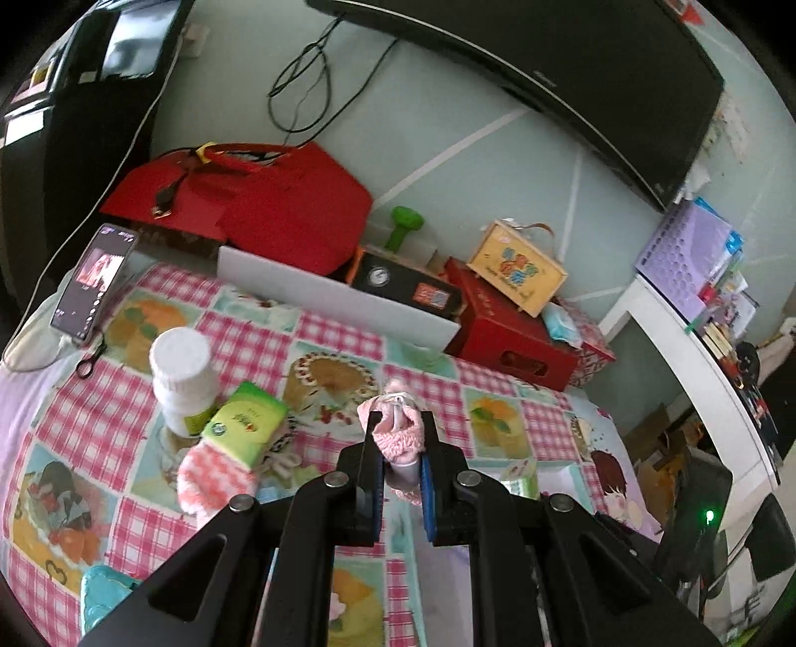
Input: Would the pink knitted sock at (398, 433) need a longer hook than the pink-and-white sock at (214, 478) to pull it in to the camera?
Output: no
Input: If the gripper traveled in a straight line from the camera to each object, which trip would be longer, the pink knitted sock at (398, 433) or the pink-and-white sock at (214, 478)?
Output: the pink-and-white sock
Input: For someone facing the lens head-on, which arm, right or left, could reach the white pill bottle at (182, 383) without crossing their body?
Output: right
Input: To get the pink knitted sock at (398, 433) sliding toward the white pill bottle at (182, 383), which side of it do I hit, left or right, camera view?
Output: right
